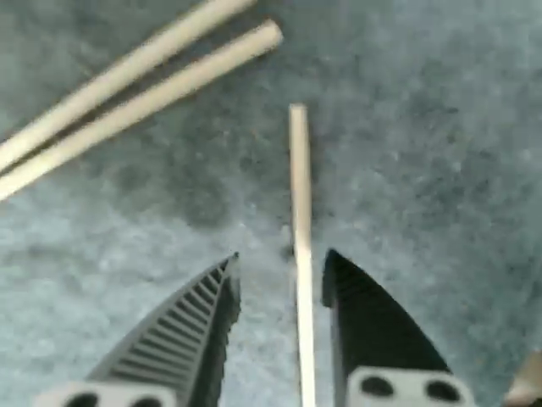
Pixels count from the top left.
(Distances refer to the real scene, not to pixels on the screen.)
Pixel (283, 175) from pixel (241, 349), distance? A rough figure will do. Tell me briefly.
Best guess: 8cm.
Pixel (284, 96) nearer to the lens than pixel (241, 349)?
yes
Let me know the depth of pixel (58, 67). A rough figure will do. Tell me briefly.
11cm.
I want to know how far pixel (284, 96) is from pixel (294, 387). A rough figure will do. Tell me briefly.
12cm or so.
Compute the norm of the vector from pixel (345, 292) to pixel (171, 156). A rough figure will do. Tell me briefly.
Close to 7cm.
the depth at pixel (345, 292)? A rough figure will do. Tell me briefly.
11cm, roughly.
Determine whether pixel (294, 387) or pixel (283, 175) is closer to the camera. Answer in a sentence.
Pixel (283, 175) is closer.
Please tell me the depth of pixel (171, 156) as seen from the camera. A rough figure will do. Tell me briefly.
Looks like 13cm.
